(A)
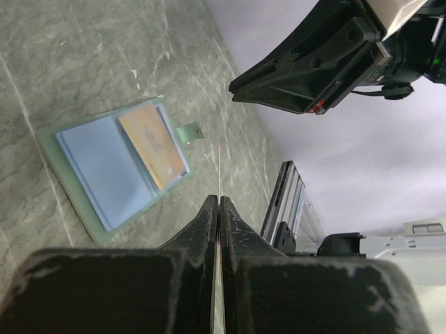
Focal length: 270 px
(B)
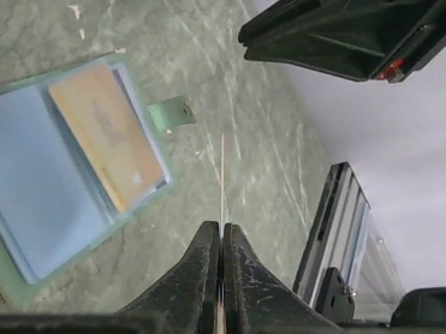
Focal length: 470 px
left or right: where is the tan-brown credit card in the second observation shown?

Left

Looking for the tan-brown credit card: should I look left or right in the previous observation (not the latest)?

Left

